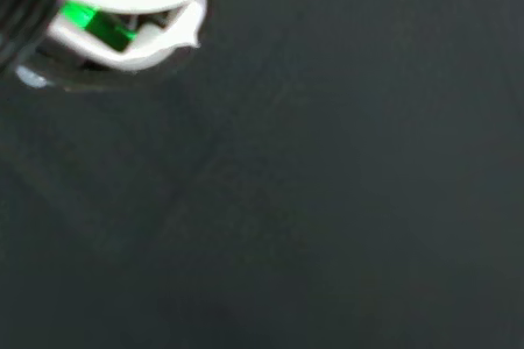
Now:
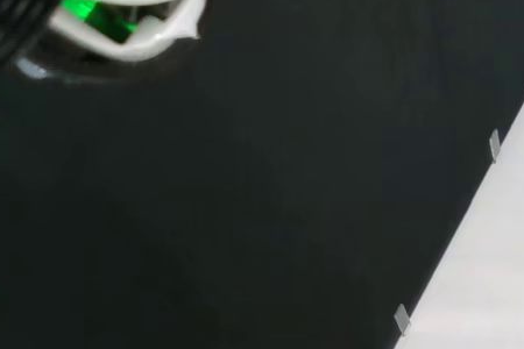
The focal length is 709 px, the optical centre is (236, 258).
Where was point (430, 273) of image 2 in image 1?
out of view
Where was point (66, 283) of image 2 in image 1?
out of view
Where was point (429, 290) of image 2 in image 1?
out of view
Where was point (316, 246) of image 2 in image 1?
[405, 305]
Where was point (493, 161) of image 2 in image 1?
out of view
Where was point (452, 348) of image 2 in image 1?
out of view
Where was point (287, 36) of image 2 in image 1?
[346, 94]
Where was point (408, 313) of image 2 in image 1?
out of view
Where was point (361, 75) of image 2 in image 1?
[429, 126]
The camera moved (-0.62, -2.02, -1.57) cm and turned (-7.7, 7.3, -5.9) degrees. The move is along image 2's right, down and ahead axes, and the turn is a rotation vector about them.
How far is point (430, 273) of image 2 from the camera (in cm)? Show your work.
Match in image 1: out of view, so can't triangulate
Depth: about 84.7 cm
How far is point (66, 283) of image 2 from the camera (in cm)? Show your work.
Match in image 1: out of view, so can't triangulate
Depth: about 41.4 cm
